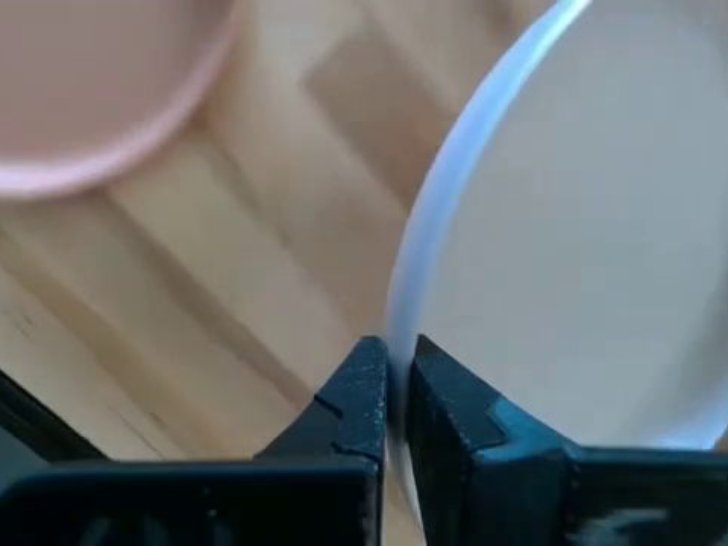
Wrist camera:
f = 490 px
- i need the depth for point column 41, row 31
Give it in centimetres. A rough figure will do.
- About 18 centimetres from the camera.
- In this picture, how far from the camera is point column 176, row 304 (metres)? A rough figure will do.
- 0.22 metres from the camera.
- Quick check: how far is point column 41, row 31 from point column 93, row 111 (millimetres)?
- Roughly 33 millimetres in a straight line.
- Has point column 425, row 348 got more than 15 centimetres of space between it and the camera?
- no
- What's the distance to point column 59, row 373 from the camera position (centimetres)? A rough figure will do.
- 22 centimetres from the camera.
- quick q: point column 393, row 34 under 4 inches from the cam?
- no
